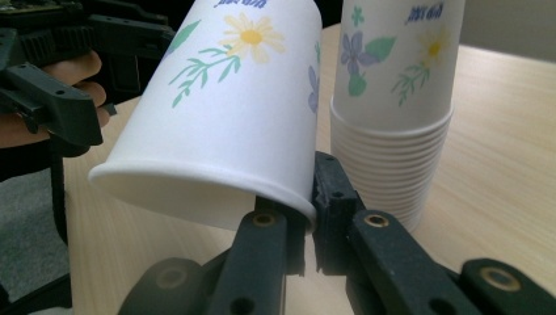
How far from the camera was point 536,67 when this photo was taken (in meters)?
0.382

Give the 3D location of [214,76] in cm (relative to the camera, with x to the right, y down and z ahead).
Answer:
(-1.8, -2.2, 7.9)

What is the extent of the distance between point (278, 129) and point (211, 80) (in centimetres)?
2.3

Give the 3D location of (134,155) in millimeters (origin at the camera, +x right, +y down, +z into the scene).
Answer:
(-36, 0, 71)

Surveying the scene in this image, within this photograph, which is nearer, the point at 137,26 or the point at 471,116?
the point at 137,26

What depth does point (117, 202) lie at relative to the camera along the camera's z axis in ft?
0.947

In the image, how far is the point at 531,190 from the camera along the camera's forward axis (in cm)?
23.1

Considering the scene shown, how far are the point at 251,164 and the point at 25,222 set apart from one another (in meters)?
1.750

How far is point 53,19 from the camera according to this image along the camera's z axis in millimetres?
159

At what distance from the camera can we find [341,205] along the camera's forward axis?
77 mm

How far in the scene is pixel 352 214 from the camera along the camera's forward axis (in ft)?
0.253

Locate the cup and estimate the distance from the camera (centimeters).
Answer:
(223, 124), 7.4 centimeters

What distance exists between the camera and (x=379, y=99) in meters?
0.146

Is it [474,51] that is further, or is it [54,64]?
[474,51]

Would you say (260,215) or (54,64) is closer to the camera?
(260,215)

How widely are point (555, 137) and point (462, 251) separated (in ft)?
0.593

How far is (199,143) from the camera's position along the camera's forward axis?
7.0 centimetres

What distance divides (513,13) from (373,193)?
1.511m
